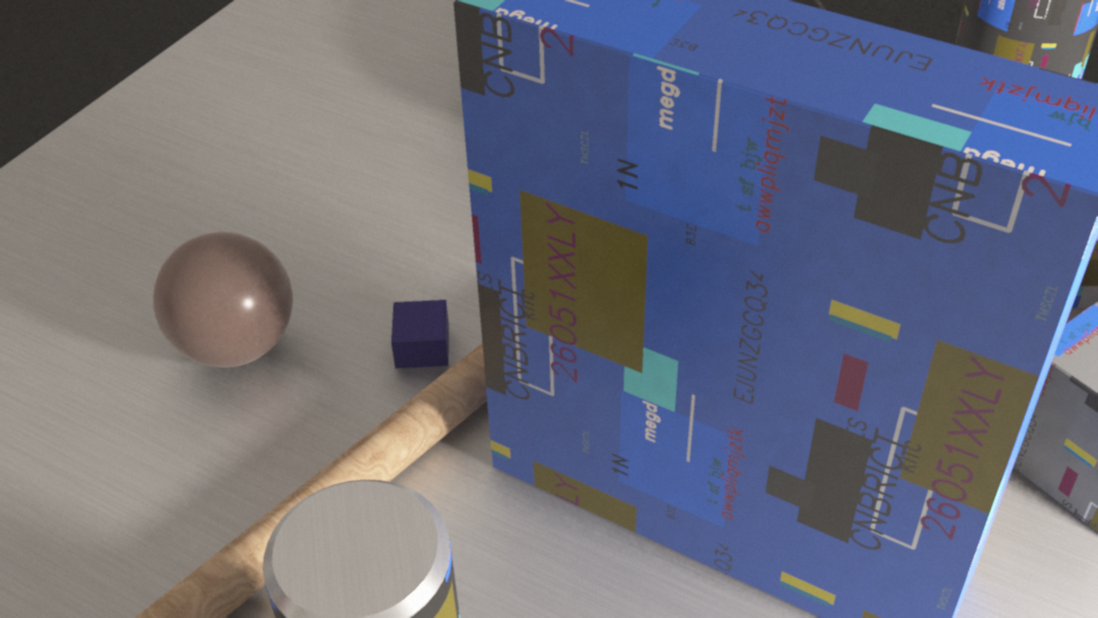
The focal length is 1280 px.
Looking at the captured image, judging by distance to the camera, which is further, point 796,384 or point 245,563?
point 245,563

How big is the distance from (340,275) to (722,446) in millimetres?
291

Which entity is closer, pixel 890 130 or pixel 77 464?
pixel 890 130

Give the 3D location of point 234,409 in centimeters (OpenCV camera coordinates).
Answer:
(-16.2, 5.2, 65.8)

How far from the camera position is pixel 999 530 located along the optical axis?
1.948 ft

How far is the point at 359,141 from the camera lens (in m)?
0.820

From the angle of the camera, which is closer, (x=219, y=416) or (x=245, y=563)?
(x=245, y=563)

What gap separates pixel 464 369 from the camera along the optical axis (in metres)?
0.640

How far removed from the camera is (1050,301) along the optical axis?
394 mm

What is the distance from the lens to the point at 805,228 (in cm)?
42.7

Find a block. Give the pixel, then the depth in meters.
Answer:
[420, 334], 0.664 meters

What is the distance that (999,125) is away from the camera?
0.386 meters

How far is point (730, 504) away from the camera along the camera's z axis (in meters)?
0.544

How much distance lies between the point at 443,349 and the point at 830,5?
1665 mm

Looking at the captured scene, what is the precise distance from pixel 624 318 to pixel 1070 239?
180 mm

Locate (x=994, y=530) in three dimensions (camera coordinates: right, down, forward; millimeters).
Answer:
(207, 103, 593)

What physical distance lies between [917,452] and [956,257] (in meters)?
0.094

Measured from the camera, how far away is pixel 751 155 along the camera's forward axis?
419mm
